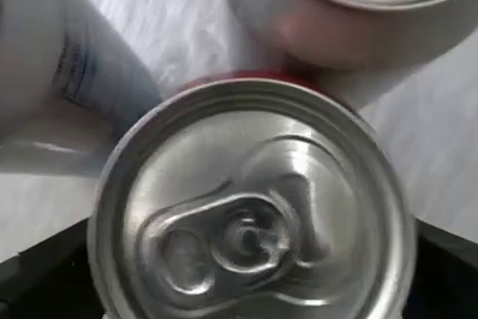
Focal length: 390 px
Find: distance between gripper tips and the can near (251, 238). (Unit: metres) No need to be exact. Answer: Around 0.04m, I'd say.
